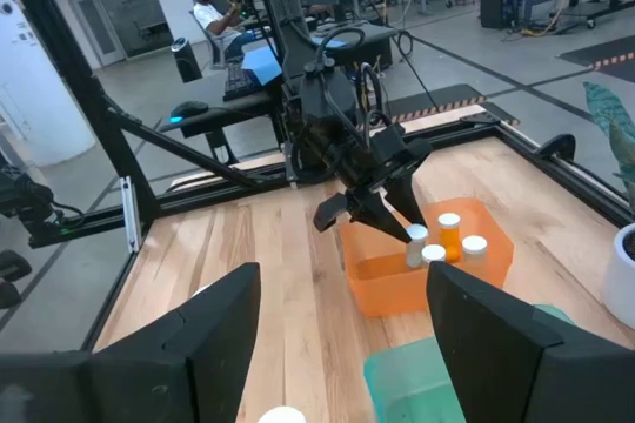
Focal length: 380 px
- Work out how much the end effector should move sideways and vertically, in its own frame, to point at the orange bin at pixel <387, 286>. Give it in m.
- 0.083 metres right; 0.175 metres down
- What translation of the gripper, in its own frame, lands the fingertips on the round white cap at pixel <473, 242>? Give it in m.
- 0.181 metres right; 0.127 metres down; 0.303 metres forward
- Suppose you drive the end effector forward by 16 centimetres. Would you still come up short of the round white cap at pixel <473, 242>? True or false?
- true
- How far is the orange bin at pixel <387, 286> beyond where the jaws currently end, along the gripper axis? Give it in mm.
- 287 millimetres
